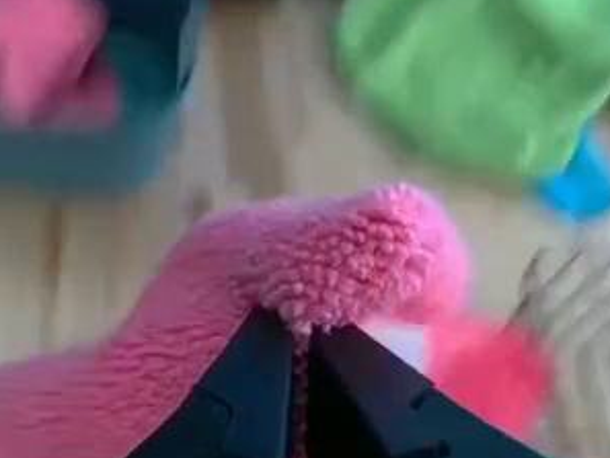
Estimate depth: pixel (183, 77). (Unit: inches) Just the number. 16
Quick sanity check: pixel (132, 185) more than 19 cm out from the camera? Yes.
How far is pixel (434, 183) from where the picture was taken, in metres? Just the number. 0.56
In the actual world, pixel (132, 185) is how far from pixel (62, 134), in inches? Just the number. 4
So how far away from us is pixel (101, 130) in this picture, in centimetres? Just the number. 37
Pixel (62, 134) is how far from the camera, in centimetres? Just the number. 37
